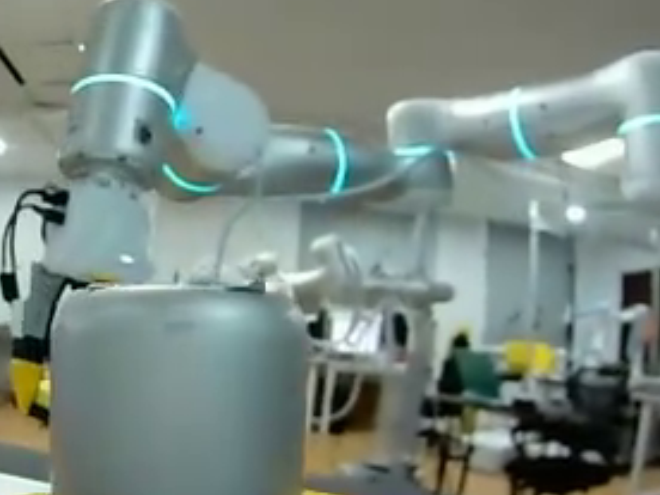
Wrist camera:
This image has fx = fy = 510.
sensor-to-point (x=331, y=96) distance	11.6 ft
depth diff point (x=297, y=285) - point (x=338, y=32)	-4.0 ft
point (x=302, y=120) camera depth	13.0 ft
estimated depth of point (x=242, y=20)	8.6 ft
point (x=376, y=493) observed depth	2.1 ft
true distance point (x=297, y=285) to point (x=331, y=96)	7.6 ft
